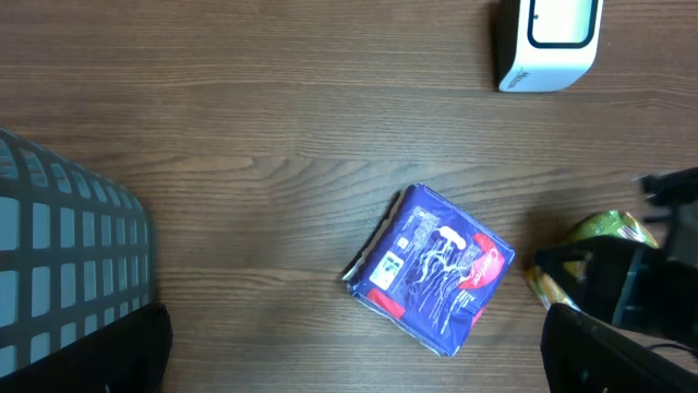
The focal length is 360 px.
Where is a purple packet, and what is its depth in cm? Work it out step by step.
Location: (425, 276)
Opposite edges: (395, 322), (467, 214)
Size in pixels = sqrt((467 - 395)^2 + (322 - 214)^2) = 130 px
True size: about 12.5 cm
Depth = focal length * true size / size in pixels = 360 * 12.5 / 130 = 34.6 cm
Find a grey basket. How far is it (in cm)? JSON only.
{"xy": [76, 223], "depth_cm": 23.1}
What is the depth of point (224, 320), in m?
0.381
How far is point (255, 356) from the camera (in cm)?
37.9
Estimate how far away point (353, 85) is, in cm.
41.8
